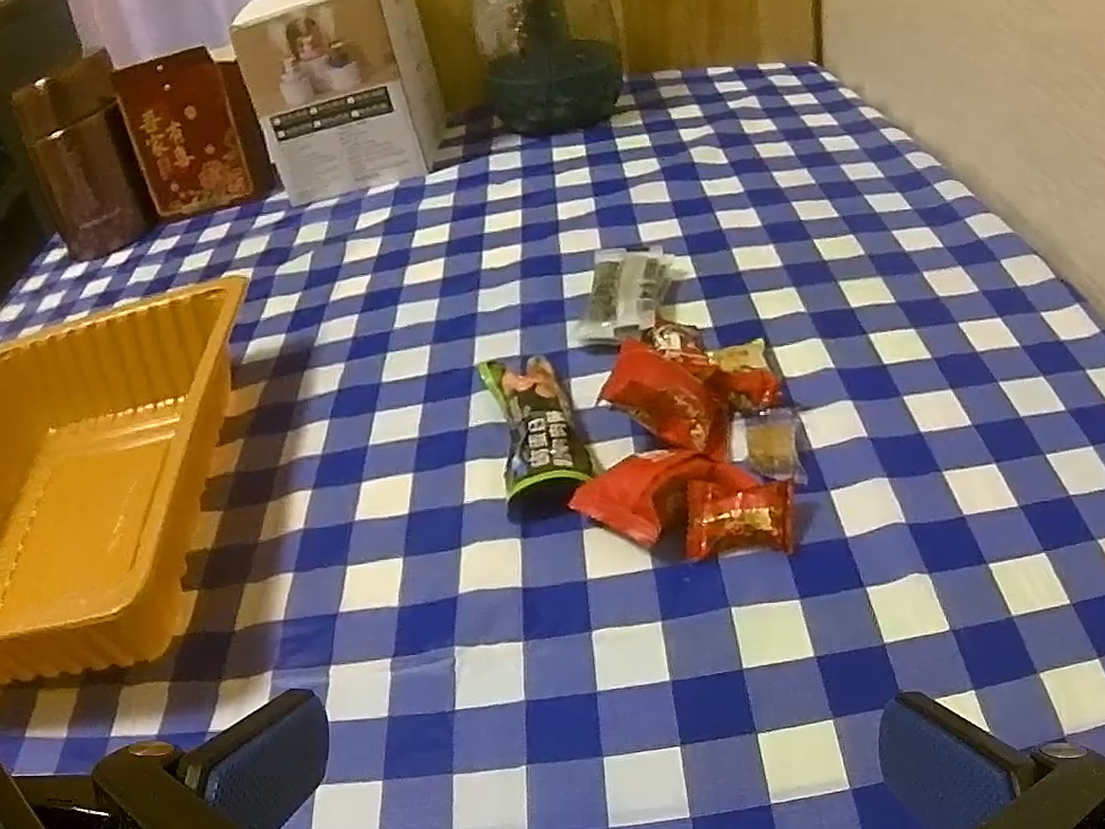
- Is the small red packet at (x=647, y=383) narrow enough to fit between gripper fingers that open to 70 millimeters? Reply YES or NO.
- YES
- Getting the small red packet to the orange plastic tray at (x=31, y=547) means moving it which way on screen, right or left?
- left
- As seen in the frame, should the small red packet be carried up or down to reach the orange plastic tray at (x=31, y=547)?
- down
